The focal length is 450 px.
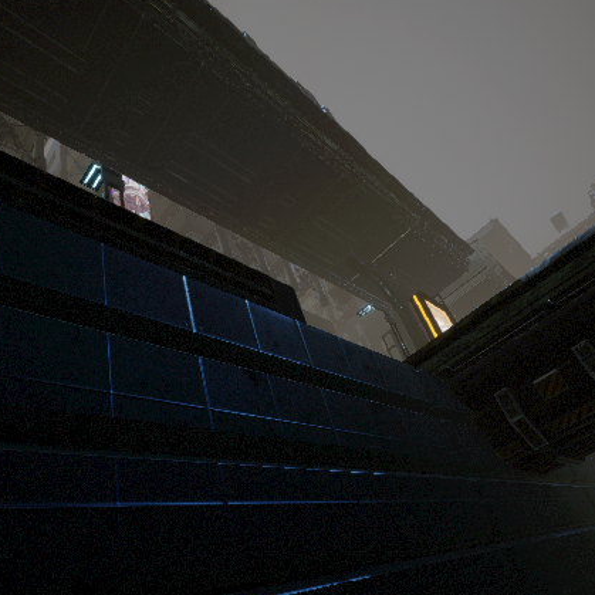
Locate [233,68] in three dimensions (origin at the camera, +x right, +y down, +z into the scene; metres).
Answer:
(-1.87, -6.77, 14.83)

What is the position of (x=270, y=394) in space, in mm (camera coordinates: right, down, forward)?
(-241, 892, 4082)

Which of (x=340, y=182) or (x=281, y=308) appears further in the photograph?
(x=340, y=182)

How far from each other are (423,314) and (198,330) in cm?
1326

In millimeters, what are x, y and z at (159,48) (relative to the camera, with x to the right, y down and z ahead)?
(-3722, -6686, 13652)

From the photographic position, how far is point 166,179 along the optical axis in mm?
16501

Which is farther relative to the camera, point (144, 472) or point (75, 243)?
point (75, 243)

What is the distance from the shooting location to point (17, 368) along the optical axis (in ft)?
8.70

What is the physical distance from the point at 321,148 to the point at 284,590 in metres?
16.3

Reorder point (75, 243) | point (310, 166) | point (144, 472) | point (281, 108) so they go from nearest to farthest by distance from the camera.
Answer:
point (144, 472), point (75, 243), point (281, 108), point (310, 166)

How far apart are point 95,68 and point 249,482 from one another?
13767 millimetres

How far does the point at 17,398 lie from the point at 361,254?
20.0 metres

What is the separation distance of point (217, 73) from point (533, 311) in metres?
11.7

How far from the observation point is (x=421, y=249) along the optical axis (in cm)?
2273

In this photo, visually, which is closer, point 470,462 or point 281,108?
point 470,462

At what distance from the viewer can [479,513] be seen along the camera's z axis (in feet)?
17.7

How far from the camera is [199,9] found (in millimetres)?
13942

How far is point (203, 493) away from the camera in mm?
2902

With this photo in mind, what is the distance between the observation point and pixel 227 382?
3.79 m

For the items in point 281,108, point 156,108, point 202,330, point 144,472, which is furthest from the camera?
point 281,108

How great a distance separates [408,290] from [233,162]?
38.4 feet

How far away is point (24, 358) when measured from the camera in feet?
8.94

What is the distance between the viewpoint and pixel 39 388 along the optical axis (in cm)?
265
